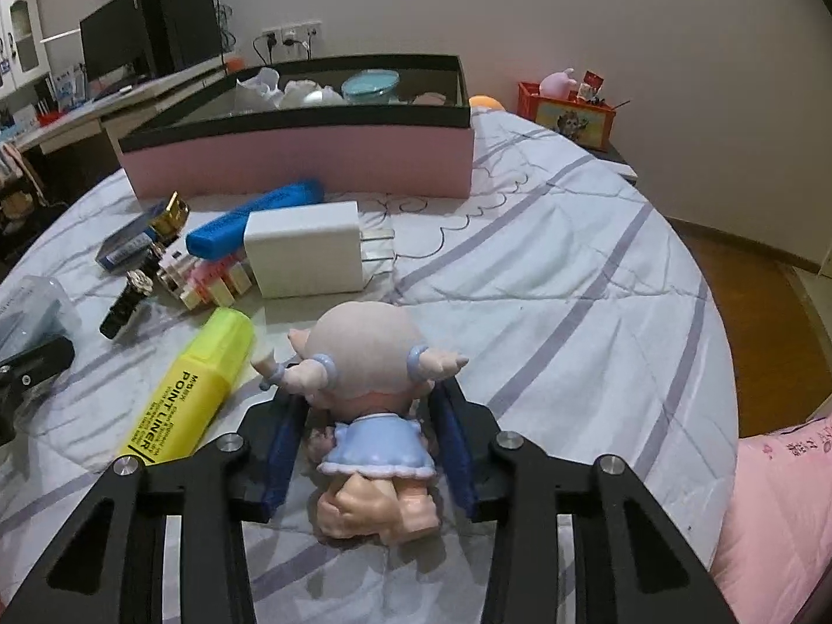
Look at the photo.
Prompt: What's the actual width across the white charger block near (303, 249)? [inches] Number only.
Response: 1.9

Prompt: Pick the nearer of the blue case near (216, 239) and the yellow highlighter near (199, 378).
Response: yellow highlighter

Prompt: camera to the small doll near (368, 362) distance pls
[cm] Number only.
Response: 9.3

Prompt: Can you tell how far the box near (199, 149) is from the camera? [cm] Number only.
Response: 22.2

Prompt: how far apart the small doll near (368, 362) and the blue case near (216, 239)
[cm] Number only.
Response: 9.1

